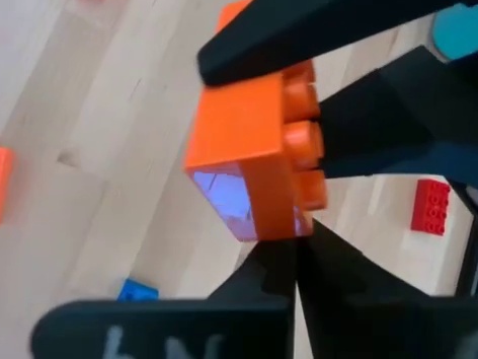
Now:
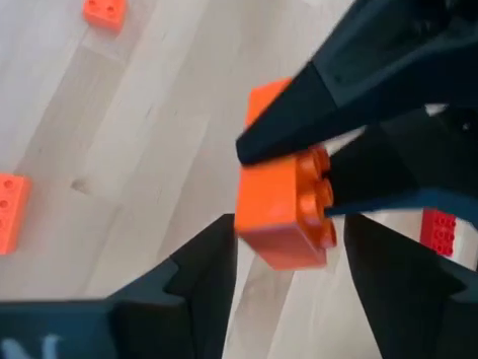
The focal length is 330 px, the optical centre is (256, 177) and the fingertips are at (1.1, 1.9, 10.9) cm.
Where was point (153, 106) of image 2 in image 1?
[142, 78]
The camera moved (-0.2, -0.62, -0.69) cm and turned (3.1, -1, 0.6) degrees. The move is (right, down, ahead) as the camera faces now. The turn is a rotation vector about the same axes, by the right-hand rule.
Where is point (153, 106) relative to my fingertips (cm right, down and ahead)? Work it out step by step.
Match in image 1: (142, 78)
Lens distortion: small
Without the rotation = (142, 78) rotated by (-3.1, 1, -0.6) degrees = (149, 99)
Shift in y = 99 - 106 = -7 px, too small to triangulate
Estimated depth ~ 32.8 cm
Right of the camera ~ -10.4 cm
Down from the camera ~ -7.0 cm
Offset = (right, down, depth) - fingertips = (-10.4, -7.0, 32.8) - (1.1, 1.9, 10.9) = (-11.5, -8.9, 21.9) cm
Would closing now pinch that exact spot? no
